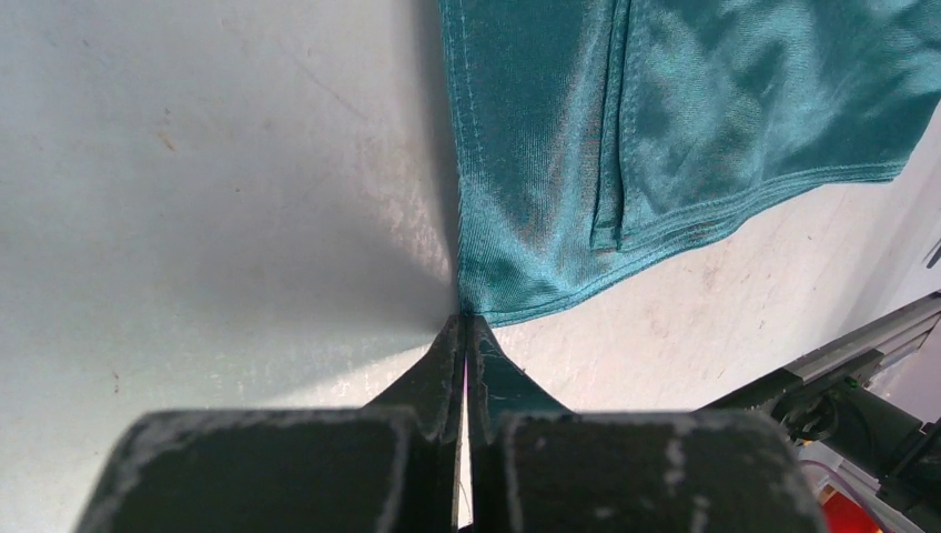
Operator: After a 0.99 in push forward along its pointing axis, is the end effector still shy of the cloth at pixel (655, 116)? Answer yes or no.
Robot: Yes.
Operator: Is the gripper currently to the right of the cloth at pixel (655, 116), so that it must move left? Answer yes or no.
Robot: No.
